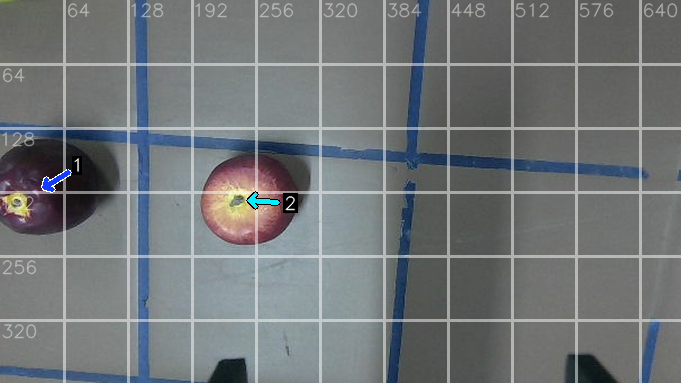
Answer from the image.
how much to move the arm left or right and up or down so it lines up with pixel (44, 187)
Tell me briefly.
About 10.2 in to the left and 1.0 in up.
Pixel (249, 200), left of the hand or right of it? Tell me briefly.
Looks like left.
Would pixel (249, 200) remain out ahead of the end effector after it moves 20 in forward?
No
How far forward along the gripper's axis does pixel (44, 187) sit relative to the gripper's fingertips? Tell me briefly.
About 9.6 in.
